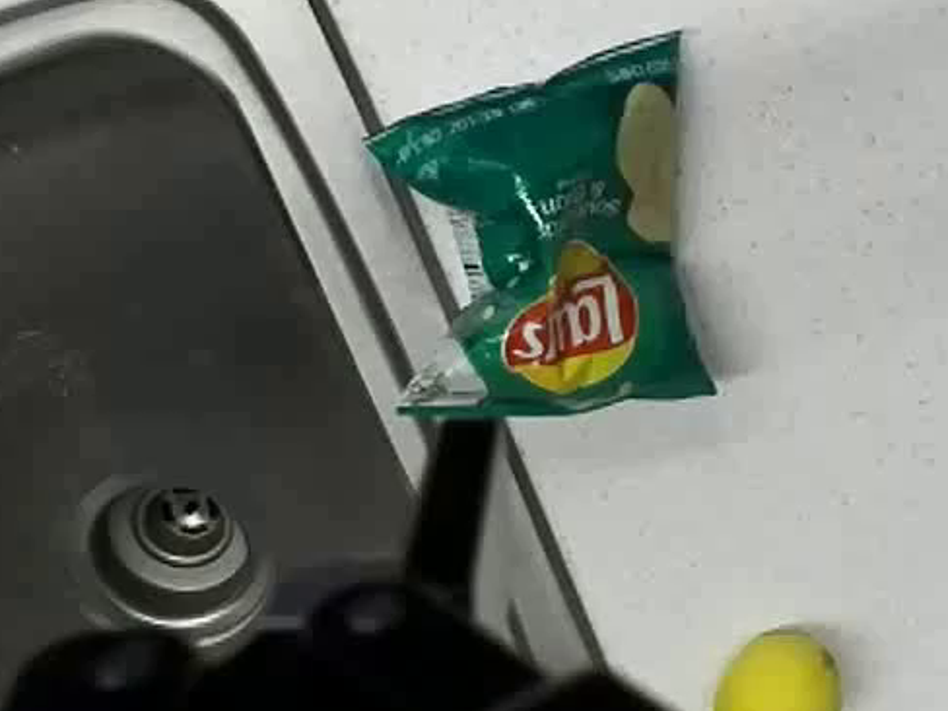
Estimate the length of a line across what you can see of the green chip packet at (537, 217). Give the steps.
True size ≈ 12.6 cm
Edge pixels: (522, 86), (561, 412)
Size in pixels = √((561 - 522)² + (412 - 86)²) = 328 px
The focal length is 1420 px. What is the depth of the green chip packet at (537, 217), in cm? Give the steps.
Depth = focal length · true size / size in pixels = 1420 · 12.6 / 328 = 54.5 cm
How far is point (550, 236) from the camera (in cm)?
51.9
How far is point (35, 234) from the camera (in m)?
0.706
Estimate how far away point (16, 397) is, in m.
0.742
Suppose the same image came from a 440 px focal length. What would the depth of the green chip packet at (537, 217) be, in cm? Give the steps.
Depth = focal length · true size / size in pixels = 440 · 12.6 / 328 = 16.9 cm
